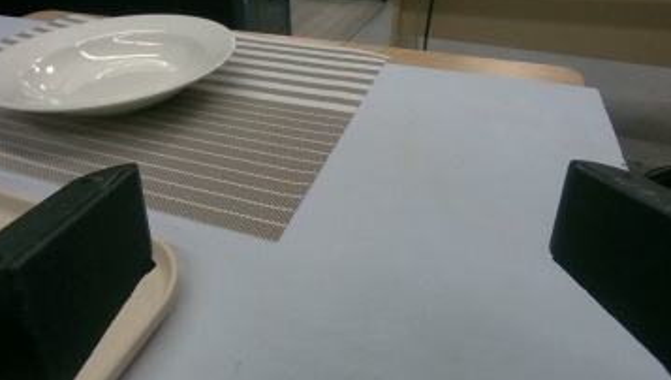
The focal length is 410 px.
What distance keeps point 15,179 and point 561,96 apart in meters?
0.428

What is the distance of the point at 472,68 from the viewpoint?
447mm

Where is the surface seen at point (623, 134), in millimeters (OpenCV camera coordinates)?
(1135, -220, 1643)

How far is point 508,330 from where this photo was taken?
7.19 inches

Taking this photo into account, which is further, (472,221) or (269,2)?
(269,2)

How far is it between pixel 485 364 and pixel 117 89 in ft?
1.172

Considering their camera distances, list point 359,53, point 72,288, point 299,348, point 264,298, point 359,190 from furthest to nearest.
1. point 359,53
2. point 359,190
3. point 264,298
4. point 299,348
5. point 72,288

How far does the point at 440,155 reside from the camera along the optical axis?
290mm

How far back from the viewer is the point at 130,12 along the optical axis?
1.205m

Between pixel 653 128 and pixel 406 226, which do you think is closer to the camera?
pixel 406 226

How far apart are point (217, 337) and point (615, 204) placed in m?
0.160

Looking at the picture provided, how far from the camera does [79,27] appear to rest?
0.403 metres

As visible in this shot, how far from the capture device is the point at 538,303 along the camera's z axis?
19.3 cm

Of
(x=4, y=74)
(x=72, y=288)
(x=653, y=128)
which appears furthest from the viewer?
(x=653, y=128)

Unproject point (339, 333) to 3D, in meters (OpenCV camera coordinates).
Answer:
(0.001, 0.064, 0.182)

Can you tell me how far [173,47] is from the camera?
402 mm

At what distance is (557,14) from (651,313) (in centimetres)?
150.6

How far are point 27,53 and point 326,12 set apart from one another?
266.4cm

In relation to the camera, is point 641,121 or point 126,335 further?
point 641,121

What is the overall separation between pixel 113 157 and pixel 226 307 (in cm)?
16.3

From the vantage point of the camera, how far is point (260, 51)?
44.3 cm

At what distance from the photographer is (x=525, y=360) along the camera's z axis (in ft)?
0.562

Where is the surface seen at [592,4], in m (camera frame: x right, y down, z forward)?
(0.789, -0.569, 1.266)
